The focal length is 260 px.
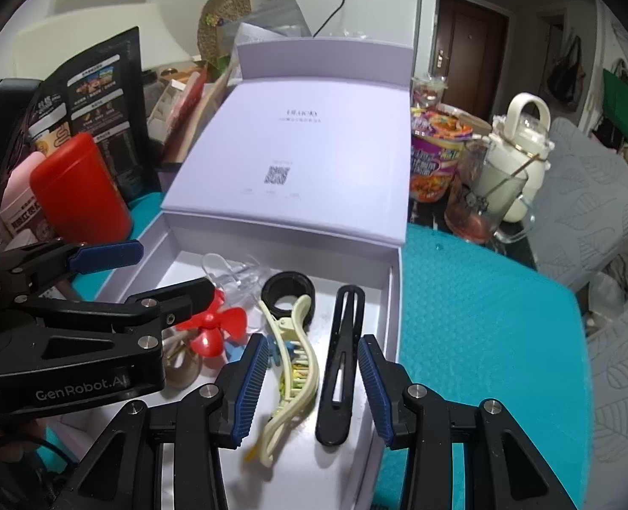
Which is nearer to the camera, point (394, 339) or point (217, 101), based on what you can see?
point (394, 339)

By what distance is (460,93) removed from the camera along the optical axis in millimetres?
2574

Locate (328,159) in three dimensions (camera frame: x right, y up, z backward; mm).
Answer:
(12, 84, -219)

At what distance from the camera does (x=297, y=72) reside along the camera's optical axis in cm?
27.9

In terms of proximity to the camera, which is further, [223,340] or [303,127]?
[303,127]

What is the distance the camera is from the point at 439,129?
28.2 cm

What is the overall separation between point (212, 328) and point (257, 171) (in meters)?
0.14

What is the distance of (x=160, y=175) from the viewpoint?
1.043 ft

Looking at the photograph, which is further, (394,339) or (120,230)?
(120,230)

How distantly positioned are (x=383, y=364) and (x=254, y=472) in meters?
0.12

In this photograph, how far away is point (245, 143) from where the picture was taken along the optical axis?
0.24m

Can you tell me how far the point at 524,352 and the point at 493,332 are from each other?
42 millimetres

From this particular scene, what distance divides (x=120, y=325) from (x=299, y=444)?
13.5 cm

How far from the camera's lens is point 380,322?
0.20m

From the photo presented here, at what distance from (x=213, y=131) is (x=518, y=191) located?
13.54 inches

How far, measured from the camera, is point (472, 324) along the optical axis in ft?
0.65

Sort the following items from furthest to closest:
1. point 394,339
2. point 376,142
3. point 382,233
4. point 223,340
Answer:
point 376,142
point 382,233
point 223,340
point 394,339

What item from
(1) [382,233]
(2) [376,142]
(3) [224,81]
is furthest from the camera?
(3) [224,81]

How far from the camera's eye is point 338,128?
0.23 metres

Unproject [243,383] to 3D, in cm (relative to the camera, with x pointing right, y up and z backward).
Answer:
(-2.4, -4.4, -8.1)

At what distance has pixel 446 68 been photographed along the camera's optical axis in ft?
7.92

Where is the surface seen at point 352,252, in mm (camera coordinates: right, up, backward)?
(30, 2, -201)
